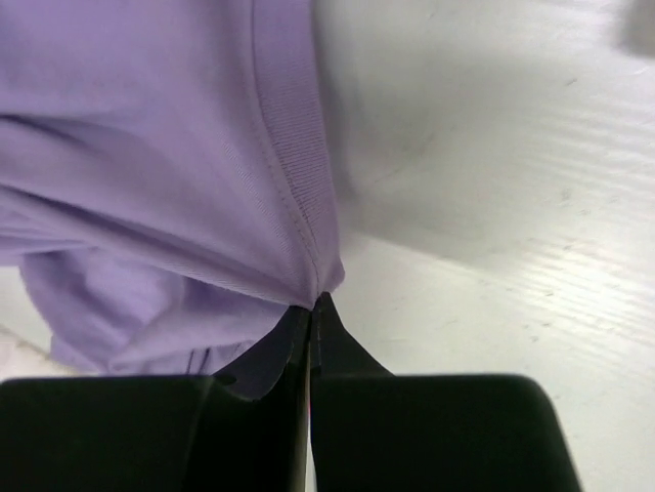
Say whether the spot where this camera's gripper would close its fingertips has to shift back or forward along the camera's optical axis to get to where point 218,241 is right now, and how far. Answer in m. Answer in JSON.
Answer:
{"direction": "forward", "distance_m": 0.027}

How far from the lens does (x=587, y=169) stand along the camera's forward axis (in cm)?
13.2

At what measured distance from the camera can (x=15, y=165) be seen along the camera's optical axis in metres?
0.20

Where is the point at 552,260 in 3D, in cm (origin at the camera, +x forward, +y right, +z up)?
(14.8, 8.2, -0.4)

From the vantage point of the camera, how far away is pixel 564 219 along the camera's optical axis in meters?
0.14

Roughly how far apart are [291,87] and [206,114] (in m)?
0.04

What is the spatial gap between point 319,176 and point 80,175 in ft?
0.41

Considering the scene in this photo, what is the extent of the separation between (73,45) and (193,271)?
118mm

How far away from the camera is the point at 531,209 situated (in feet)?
0.47

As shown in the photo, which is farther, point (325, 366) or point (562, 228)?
point (562, 228)

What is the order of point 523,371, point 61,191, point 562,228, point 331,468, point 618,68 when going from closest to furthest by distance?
point 331,468
point 618,68
point 562,228
point 523,371
point 61,191

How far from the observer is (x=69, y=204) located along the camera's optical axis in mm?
202

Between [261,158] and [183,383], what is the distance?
0.13 meters

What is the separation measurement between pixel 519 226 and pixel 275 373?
112mm

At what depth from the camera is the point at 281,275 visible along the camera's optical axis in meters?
0.16

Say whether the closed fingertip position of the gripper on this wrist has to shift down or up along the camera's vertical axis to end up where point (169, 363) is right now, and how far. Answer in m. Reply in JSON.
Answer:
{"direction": "down", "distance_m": 0.044}

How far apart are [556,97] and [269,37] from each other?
0.332 feet

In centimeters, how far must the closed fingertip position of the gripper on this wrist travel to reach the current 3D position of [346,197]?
4.7

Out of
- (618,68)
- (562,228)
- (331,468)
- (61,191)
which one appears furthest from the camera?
(61,191)

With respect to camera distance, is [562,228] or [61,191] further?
[61,191]

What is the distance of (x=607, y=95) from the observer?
0.12 metres

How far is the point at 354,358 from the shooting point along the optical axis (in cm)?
8.6

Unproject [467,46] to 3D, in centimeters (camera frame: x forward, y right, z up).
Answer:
(13.1, 4.5, 6.6)

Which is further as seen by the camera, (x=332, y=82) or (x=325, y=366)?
(x=332, y=82)

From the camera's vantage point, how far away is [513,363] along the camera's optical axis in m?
0.17

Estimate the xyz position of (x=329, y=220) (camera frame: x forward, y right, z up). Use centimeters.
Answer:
(16.2, 0.0, 1.1)

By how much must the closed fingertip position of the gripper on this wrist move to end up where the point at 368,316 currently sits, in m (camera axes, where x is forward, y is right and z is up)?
(0.042, 0.024, -0.012)
